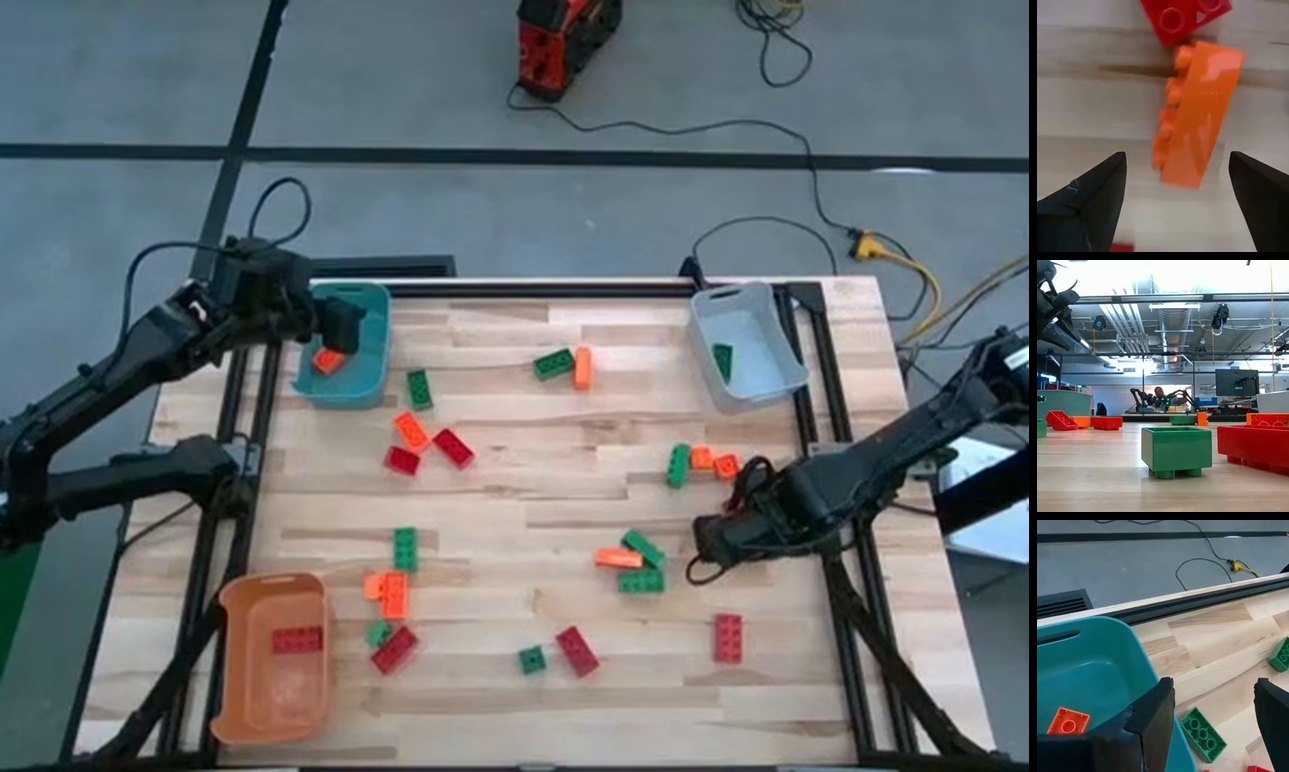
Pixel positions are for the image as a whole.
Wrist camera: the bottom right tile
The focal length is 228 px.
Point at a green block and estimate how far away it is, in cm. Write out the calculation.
Position in the image: (1203, 734)
Edge pixels: (1184, 715), (1217, 756)
Size in the image = √((1217 − 1184)² + (756 − 715)²) = 53 px
Actual size ≈ 6.4 cm
Depth = focal length × actual size / size in the image = 228 × 6.4 / 53 = 27.5 cm
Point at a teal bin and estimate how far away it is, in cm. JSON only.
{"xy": [1052, 674], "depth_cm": 26.5}
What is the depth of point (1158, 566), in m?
1.56
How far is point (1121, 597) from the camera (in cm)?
134.4
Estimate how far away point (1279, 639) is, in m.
0.45
